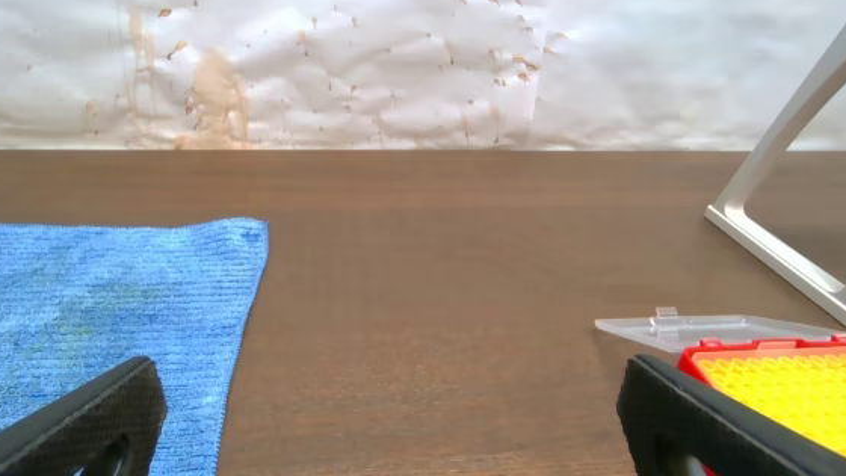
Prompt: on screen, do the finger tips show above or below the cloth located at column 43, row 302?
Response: below

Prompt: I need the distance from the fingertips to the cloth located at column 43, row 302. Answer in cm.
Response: 35.7 centimetres

